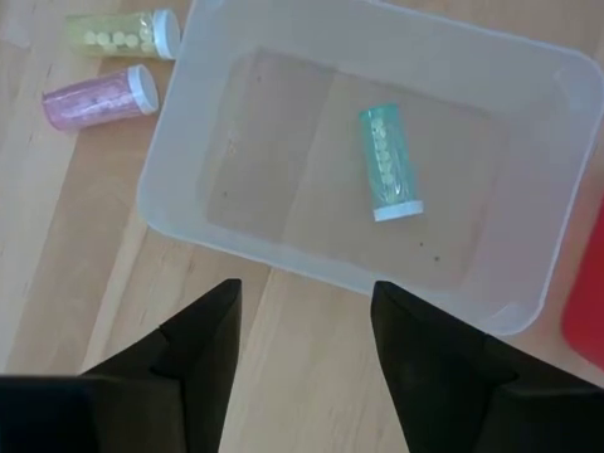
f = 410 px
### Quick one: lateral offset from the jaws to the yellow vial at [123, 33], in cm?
9.9cm to the left, approximately.

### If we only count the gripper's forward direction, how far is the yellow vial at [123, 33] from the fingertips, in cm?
About 16.9cm, forward only.

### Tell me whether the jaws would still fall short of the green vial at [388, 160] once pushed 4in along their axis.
yes

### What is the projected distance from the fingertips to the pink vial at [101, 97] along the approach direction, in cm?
Estimated 15.1cm.

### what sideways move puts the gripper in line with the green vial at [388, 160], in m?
Around 0.053m to the right.

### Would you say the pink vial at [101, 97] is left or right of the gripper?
Easy: left.

